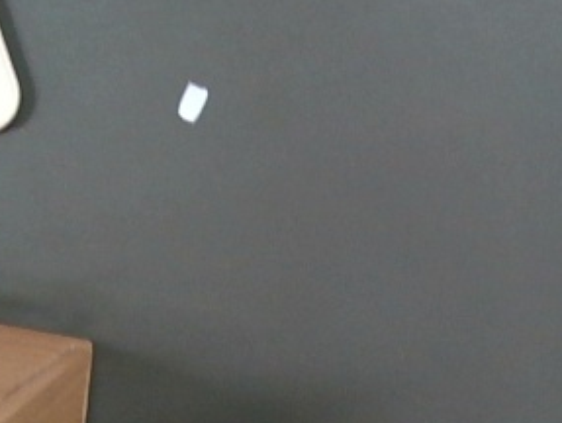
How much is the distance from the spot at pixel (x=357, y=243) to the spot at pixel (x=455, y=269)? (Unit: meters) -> About 0.092 m, straight-line.
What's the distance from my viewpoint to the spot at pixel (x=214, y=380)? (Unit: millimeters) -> Its depth is about 711 mm.
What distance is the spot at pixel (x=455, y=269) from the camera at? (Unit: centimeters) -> It's roughly 67.2 cm from the lens.
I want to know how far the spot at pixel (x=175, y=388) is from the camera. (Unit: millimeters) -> Approximately 716 mm.
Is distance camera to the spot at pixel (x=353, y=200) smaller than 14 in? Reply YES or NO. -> NO
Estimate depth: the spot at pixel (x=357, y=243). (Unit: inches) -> Close to 26.7 in.
